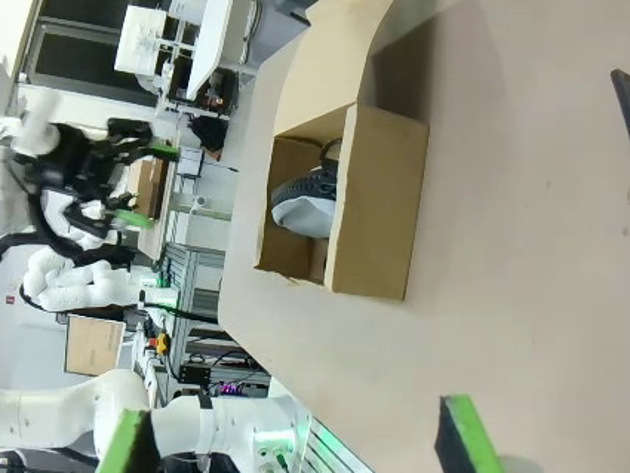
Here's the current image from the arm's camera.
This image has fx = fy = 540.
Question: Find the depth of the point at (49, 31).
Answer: around 208.2 in

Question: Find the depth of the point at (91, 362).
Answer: around 116.2 in

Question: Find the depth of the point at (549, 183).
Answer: around 14.7 in

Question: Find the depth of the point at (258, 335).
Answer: around 35.8 in

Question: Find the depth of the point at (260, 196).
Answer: around 40.5 in

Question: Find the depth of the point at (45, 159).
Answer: around 22.2 in

